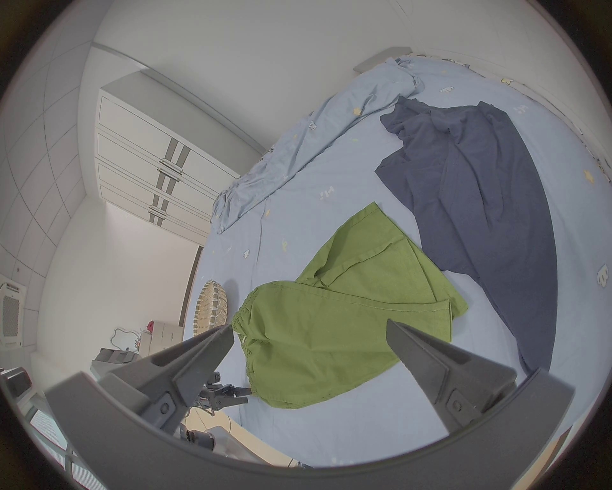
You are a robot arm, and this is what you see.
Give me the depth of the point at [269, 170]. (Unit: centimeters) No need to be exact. Somewhere near 73cm.
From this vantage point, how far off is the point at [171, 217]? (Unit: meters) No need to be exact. That's 1.66m.
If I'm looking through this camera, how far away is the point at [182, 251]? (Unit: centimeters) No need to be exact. About 222cm from the camera.
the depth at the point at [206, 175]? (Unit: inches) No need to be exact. It's roughly 49in from the lens.
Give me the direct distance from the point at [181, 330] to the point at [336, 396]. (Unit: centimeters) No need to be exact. It comes to 327cm.
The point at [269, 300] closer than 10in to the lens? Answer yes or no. No.
